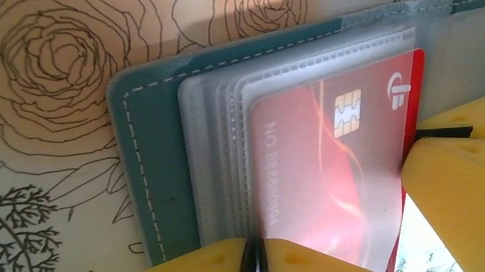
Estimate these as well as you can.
So in this shot, is the teal card holder seen at (148, 162) right or left of the red credit card seen at (324, 173)?
[1] left
[2] right
[1]
Should the gripper be moved down or up in the picture so that it moves away from the red credit card seen at (324, 173)?
[1] up
[2] down
[2]
